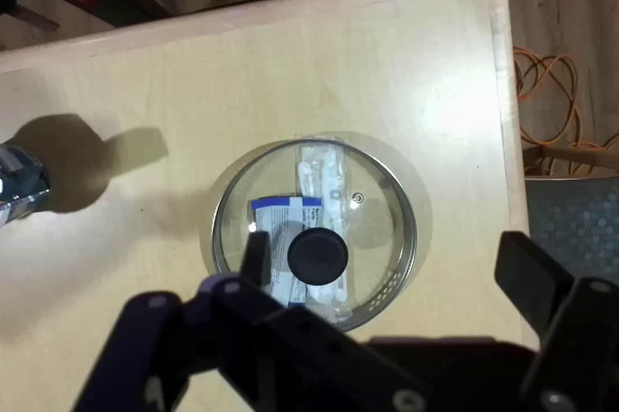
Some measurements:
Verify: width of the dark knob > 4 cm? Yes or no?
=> yes
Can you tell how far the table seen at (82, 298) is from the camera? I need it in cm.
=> about 45.8 cm
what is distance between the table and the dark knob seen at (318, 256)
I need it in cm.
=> about 27.5 cm
